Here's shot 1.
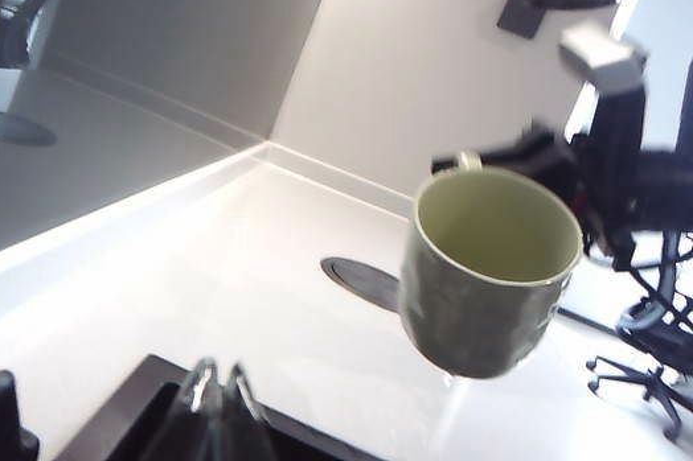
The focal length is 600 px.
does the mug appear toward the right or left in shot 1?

right

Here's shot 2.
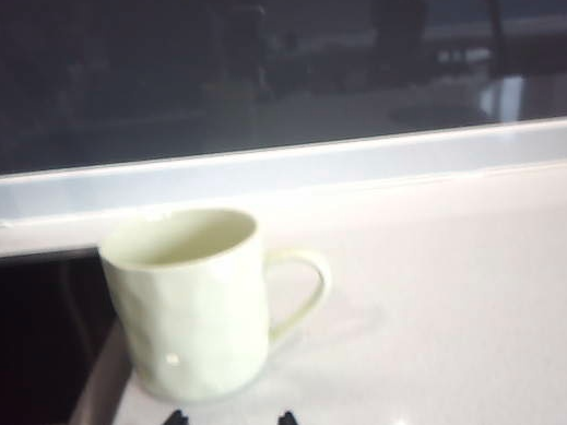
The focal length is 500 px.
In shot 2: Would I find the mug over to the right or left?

left

